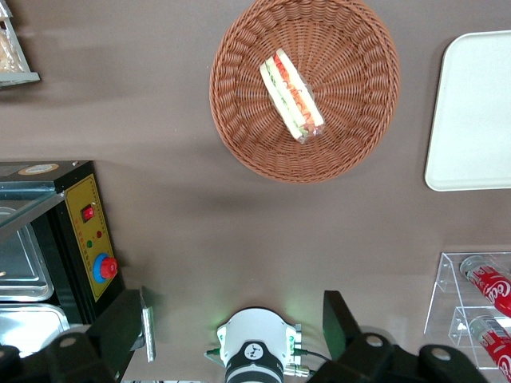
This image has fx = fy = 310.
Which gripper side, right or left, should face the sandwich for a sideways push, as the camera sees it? Right.
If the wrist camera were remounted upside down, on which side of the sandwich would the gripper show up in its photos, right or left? Right.
